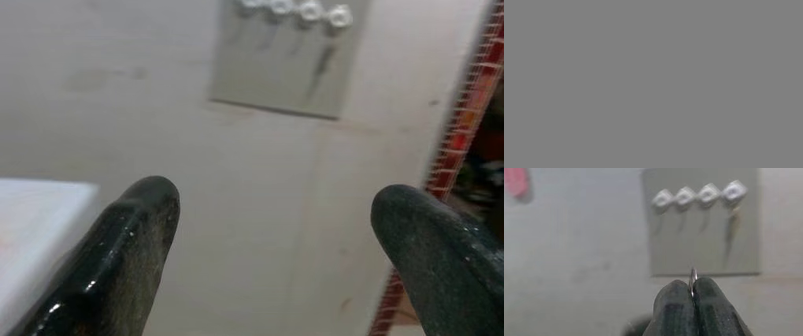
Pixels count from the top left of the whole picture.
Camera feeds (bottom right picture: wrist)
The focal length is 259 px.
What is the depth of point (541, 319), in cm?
89.6
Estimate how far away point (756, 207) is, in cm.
61.6
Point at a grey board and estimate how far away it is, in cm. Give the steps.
Location: (703, 222)
Endpoints: (646, 215), (759, 212)
Apparent size = √((759 - 646)² + (215 - 212)²) = 113 px
Physical size ≈ 29.3 cm
Depth = focal length × physical size / apparent size = 259 × 29.3 / 113 = 67.2 cm
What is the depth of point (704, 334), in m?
0.067
